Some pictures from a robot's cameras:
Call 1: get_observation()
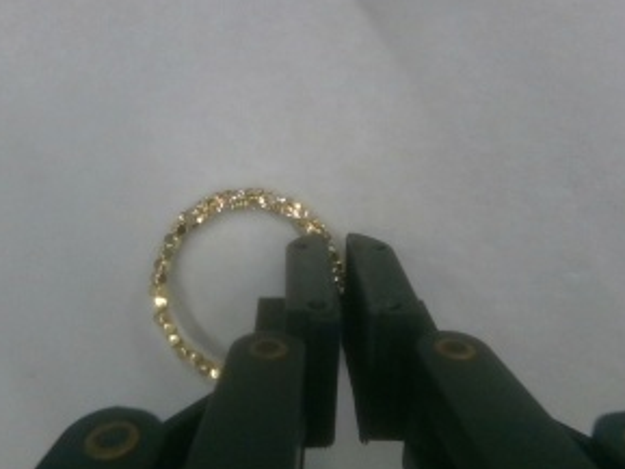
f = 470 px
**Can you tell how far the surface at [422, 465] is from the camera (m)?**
Depth: 0.069 m.

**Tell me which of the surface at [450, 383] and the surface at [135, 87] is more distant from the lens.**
The surface at [135, 87] is further away.

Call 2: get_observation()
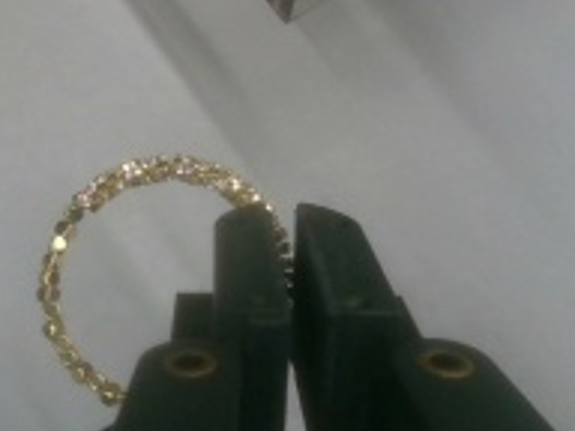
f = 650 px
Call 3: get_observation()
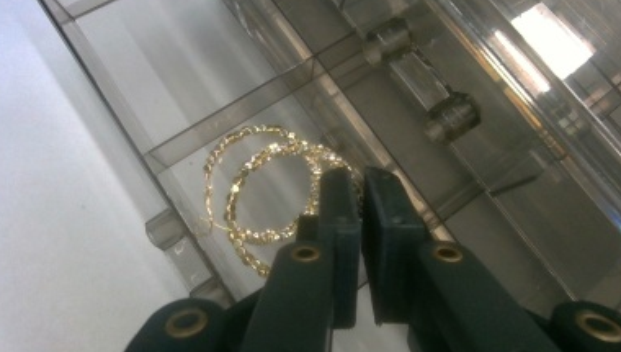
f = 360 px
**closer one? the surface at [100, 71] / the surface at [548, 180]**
That would be the surface at [548, 180].

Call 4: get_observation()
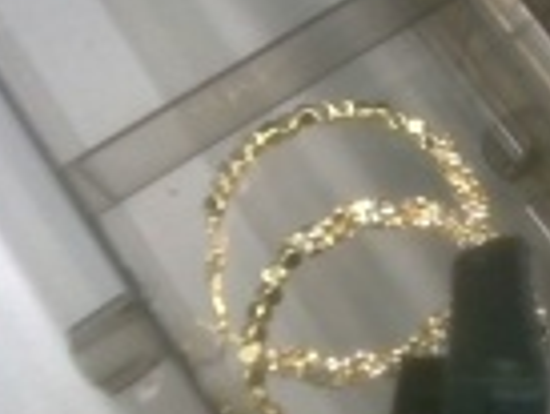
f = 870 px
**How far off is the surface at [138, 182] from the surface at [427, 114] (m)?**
0.057 m or so.

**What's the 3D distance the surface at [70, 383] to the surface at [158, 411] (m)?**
Just about 0.016 m.

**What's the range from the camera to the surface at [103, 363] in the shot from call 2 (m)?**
The surface at [103, 363] in the shot from call 2 sits about 0.162 m away.

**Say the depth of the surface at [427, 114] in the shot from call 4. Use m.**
That's 0.174 m.

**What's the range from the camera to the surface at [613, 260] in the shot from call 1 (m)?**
Approximately 0.117 m.

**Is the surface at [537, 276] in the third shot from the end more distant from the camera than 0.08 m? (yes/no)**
yes

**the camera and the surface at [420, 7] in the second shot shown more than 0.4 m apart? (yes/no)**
no

